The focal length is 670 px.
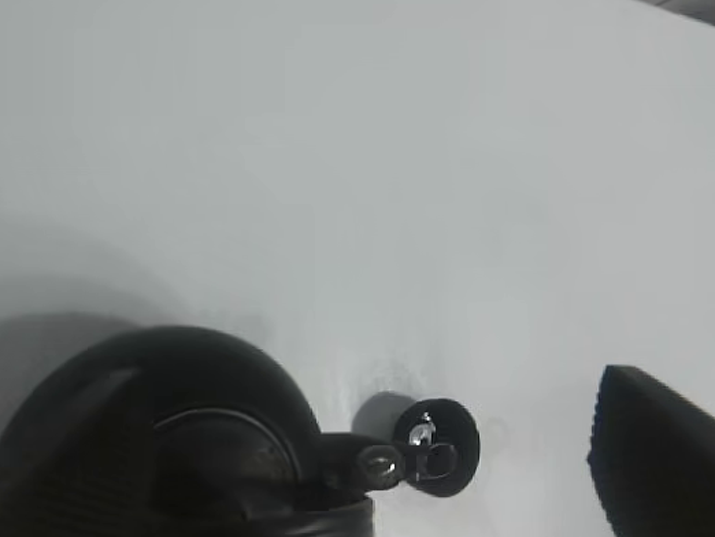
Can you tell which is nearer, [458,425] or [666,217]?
[458,425]

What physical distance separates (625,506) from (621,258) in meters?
0.446

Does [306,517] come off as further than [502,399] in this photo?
No

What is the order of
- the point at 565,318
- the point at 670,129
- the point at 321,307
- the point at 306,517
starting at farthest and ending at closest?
the point at 670,129
the point at 565,318
the point at 321,307
the point at 306,517

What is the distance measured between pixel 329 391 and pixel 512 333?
0.469ft

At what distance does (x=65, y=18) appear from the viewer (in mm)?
338

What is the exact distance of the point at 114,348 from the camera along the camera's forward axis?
0.256 metres

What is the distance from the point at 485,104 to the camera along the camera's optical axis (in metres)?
0.477

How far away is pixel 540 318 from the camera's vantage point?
472 millimetres

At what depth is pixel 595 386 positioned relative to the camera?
19.16 inches

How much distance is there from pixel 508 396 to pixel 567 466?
67 millimetres

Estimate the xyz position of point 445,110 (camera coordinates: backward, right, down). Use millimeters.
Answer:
(-458, 60, -108)

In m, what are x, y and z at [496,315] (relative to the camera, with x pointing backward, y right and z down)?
(-0.453, 0.093, 0.032)

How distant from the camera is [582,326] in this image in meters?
0.491

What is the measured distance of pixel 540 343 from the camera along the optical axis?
0.468 metres

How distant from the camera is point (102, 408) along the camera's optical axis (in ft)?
0.334

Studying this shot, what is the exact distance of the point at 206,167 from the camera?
1.201ft

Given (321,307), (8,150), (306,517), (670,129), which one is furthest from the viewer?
(670,129)

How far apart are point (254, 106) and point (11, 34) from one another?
0.405 ft

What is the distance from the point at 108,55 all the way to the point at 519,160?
283 millimetres

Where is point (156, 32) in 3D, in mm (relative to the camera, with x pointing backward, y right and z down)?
(-362, -107, -127)

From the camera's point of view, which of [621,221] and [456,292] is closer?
[456,292]

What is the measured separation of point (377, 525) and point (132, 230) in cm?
20.9
